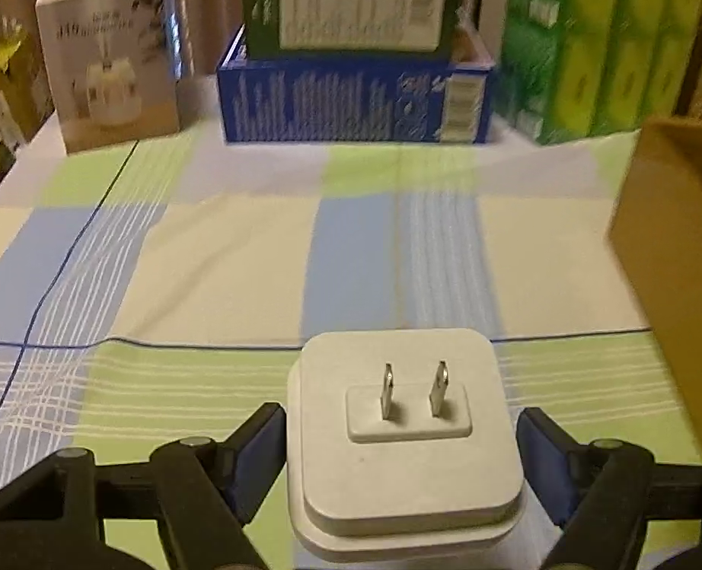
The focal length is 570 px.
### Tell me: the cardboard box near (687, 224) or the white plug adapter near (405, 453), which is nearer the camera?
The closer one is the white plug adapter.

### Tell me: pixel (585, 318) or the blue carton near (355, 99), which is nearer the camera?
The closer one is pixel (585, 318).

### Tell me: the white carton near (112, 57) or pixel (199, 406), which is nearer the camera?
The closer one is pixel (199, 406).

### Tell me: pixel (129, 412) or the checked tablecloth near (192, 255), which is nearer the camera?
The closer one is pixel (129, 412).

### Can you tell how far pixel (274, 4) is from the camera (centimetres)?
It's about 47.7 cm away.

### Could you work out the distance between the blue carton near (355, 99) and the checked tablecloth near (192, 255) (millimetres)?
Close to 228 mm.

